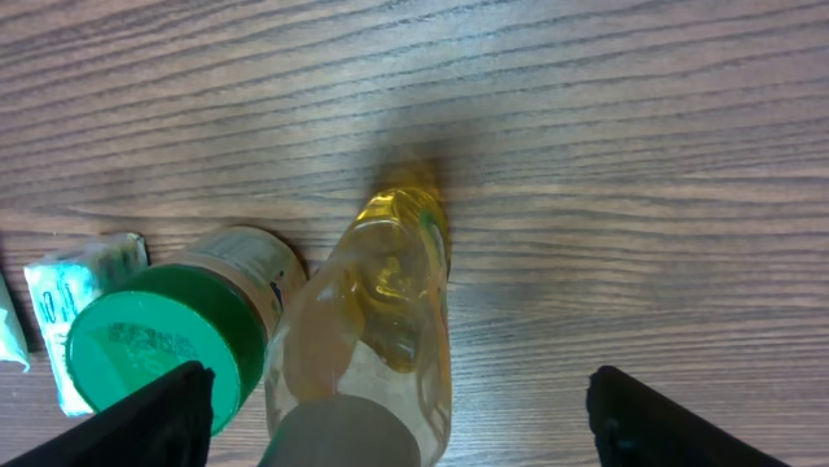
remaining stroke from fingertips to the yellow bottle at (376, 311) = 1.2 cm
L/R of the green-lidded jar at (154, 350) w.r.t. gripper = left
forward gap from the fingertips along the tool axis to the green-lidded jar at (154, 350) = 4.5 cm
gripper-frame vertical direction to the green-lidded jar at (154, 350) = down
